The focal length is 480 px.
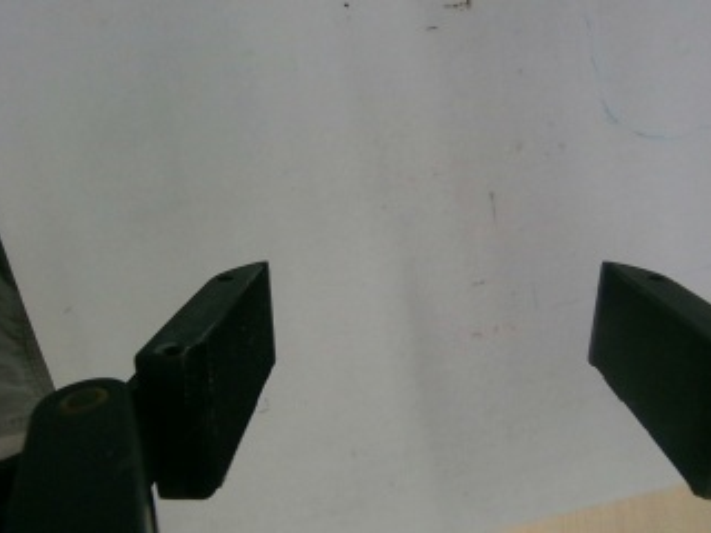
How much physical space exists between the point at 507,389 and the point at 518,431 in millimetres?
26

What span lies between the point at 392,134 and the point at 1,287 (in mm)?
208

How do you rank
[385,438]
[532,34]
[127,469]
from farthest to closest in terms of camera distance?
1. [385,438]
2. [532,34]
3. [127,469]

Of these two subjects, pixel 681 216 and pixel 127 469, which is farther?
pixel 681 216

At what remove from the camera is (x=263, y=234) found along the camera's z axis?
9.43 inches

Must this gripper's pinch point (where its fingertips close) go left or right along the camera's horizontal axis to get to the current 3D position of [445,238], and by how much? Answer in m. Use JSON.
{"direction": "right", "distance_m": 0.029}

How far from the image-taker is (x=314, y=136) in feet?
0.761

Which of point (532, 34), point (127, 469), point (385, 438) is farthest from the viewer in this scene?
point (385, 438)

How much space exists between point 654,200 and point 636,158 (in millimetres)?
24

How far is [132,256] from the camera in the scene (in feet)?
0.792

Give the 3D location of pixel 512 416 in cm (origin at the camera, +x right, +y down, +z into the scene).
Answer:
(8.5, 8.1, 25.6)

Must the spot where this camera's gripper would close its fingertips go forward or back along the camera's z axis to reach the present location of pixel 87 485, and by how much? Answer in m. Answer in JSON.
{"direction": "back", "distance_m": 0.058}

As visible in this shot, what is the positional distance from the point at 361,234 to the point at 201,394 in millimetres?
174

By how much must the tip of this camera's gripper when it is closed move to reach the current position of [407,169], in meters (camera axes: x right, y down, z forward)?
(0.009, -0.054, 0.123)

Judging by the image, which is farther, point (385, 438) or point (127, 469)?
point (385, 438)

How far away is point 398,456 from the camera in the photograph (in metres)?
0.259

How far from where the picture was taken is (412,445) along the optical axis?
0.258 metres

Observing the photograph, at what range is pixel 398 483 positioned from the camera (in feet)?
0.857

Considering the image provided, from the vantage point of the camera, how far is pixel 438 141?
23.2 cm

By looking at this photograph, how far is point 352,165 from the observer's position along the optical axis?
0.768ft

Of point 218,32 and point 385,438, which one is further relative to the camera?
point 385,438

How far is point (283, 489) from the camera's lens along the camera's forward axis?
26.1 centimetres

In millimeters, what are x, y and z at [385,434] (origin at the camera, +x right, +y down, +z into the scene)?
(16, 89, 257)

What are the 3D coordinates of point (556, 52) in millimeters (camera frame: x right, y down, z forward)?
(97, -103, 225)

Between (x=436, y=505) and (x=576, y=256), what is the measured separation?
0.155 m

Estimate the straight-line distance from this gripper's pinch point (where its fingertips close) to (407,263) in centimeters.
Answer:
13.1

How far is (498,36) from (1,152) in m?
0.239
